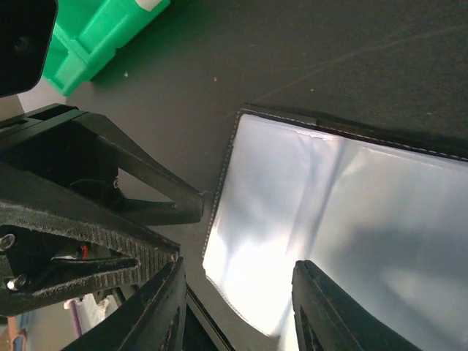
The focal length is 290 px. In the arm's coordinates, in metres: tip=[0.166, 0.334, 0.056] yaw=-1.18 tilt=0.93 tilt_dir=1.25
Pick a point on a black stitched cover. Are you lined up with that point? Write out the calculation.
Black stitched cover: pixel (331, 214)
Going straight down, the gripper lands at: (317, 257)
Error right in the image: about 0.008 m
Error up in the image: about 0.019 m
Image right, in the arm's axes = (cos(yaw), sin(yaw)) = (cos(-1.18), sin(-1.18)) = (0.381, -0.925)
Image up, in the arm's axes = (-sin(yaw), cos(yaw)) = (0.925, 0.381)
Move = error right * image right + error up * image up = 0.008 * (0.381, -0.925) + 0.019 * (0.925, 0.381) = (0.021, 0.000) m
Target = tip + move = (0.166, 0.334) + (0.021, 0.000) = (0.187, 0.334) m
Distance to move = sqrt(0.021^2 + 0.000^2) = 0.021 m
Lined up (within 0.02 m)? 0.021 >= 0.02, so no
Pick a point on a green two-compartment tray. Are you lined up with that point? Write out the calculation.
Green two-compartment tray: pixel (102, 28)
Going straight down, the gripper lands at: (317, 257)
Error right in the image: about -0.176 m
Error up in the image: about 0.176 m
Image right, in the arm's axes = (cos(yaw), sin(yaw)) = (cos(-1.18), sin(-1.18)) = (0.381, -0.925)
Image up, in the arm's axes = (-sin(yaw), cos(yaw)) = (0.925, 0.381)
Move = error right * image right + error up * image up = -0.176 * (0.381, -0.925) + 0.176 * (0.925, 0.381) = (0.096, 0.230) m
Target = tip + move = (0.166, 0.334) + (0.096, 0.230) = (0.262, 0.564) m
Distance to move = sqrt(0.096^2 + 0.230^2) = 0.249 m
Lined up (within 0.02 m)? 0.249 >= 0.02, so no
